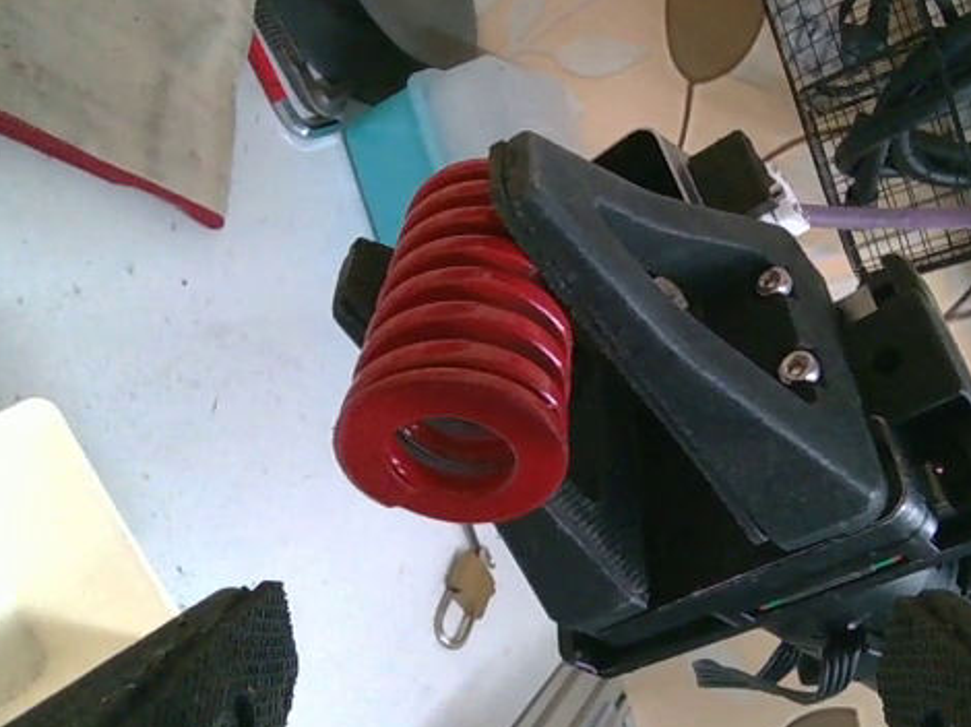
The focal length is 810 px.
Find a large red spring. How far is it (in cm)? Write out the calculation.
Position in the image: (451, 430)
Endpoints: (428, 514), (518, 246)
Span in pixels = sqrt((518 - 428)^2 + (514 - 246)^2) = 283 px
True span ≈ 3.9 cm
Distance = focal length * true span / span in pixels = 810 * 3.9 / 283 = 11.2 cm
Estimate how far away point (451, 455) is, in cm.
10.8
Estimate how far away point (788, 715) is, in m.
0.706
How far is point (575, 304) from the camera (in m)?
0.115
